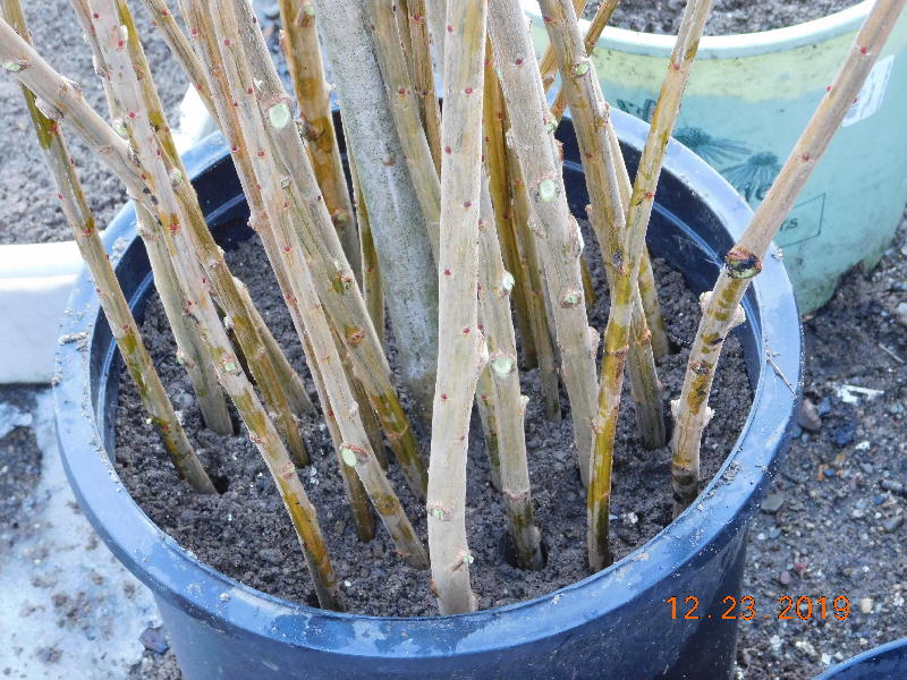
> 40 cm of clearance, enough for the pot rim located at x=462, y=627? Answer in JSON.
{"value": true}
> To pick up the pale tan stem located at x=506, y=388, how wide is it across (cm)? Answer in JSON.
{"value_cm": 1.0}
